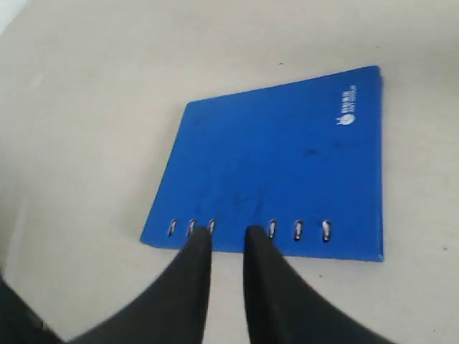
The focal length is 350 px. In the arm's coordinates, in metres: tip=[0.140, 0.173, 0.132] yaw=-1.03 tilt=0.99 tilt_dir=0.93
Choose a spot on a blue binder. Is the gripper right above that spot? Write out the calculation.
Blue binder: at (282, 158)
Going straight down, the gripper lands at: (336, 307)
Gap right in the picture: about -0.018 m
Gap up in the picture: about 0.105 m
Picture right, in the arm's axes = (cos(yaw), sin(yaw)) = (cos(-1.03), sin(-1.03)) = (0.515, -0.857)
Picture up, in the arm's axes = (-sin(yaw), cos(yaw)) = (0.857, 0.515)
Move = gap right * picture right + gap up * picture up = -0.018 * (0.515, -0.857) + 0.105 * (0.857, 0.515) = (0.081, 0.070) m
Goal = tip + move = (0.140, 0.173) + (0.081, 0.070) = (0.221, 0.243) m
Length of the move = sqrt(0.081^2 + 0.070^2) = 0.107 m
Lined up (within 0.02 m)? 0.107 >= 0.02, so no
